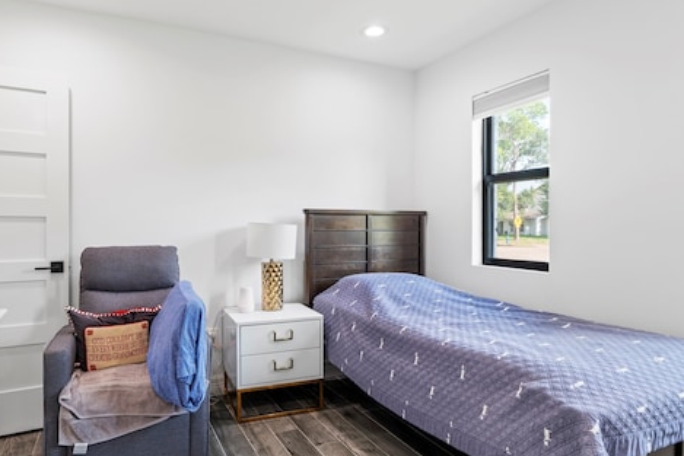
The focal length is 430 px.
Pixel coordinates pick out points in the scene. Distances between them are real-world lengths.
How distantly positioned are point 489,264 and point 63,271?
9.39 feet

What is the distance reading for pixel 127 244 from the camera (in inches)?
104

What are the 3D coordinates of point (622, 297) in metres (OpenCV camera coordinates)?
(1.45, 0.37, 2.43)

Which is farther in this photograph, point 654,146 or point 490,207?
point 490,207

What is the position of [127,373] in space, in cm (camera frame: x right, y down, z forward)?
(-103, 70, 196)

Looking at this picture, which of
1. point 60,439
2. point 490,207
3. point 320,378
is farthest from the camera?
point 490,207

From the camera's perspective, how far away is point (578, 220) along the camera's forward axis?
2.64m

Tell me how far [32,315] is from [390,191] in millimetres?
2709

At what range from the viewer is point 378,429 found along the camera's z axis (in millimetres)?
2533

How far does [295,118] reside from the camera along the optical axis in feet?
10.7

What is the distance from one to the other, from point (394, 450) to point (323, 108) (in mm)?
2416

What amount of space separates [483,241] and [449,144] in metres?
0.79

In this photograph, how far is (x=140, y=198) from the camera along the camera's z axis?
2697 mm

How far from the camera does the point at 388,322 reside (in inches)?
96.8

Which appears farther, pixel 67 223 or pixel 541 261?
pixel 541 261

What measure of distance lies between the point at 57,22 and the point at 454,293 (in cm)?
305

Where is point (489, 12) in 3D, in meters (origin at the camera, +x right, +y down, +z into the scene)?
(0.91, -1.35, 2.87)

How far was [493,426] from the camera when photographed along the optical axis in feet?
5.65

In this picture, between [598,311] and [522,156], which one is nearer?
[598,311]

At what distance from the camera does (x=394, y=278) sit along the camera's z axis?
302cm

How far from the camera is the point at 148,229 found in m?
2.71

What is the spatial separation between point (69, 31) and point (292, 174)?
169 cm

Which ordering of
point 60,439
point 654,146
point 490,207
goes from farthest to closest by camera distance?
1. point 490,207
2. point 654,146
3. point 60,439
